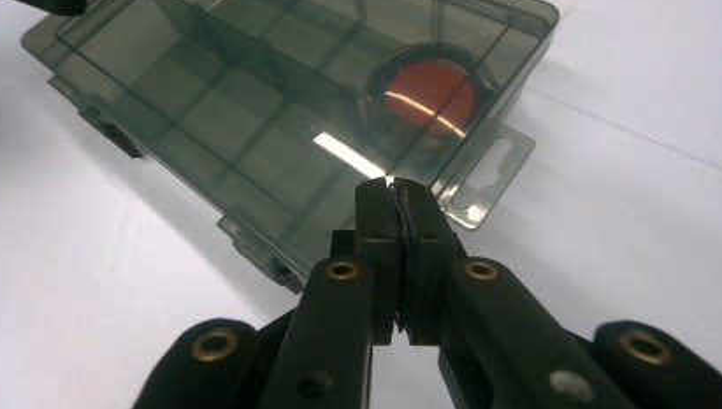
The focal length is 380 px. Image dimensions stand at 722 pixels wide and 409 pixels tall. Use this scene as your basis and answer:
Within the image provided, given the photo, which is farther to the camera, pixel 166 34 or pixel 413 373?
pixel 166 34

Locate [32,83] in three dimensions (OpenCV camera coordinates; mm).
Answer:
(-207, -76, 237)

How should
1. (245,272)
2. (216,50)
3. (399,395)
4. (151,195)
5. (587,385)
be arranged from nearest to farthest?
(587,385), (399,395), (245,272), (151,195), (216,50)

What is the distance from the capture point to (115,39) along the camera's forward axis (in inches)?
7.76

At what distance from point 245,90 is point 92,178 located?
0.308ft

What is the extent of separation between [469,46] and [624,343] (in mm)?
150

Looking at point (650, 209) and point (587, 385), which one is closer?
point (587, 385)

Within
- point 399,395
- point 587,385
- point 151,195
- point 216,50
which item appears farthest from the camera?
point 216,50

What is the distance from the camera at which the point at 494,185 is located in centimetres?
13.0

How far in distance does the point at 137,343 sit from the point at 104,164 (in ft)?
0.33

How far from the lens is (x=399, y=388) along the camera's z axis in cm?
14.1

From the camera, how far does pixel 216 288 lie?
0.17 metres

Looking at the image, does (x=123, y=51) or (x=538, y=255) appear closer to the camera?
(x=538, y=255)

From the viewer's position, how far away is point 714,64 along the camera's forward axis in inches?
6.73

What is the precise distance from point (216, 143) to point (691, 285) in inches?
8.35

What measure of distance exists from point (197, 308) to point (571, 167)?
6.80 inches

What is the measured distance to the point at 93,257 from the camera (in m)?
0.18

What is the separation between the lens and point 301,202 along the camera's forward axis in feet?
0.57

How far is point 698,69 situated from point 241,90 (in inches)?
8.62

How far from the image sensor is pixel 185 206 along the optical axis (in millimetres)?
186

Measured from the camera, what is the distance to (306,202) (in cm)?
17.4

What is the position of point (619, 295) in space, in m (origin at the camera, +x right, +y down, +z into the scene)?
(0.097, 0.034, 0.142)

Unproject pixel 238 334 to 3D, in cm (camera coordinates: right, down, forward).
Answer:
(-1.9, 2.0, 5.8)
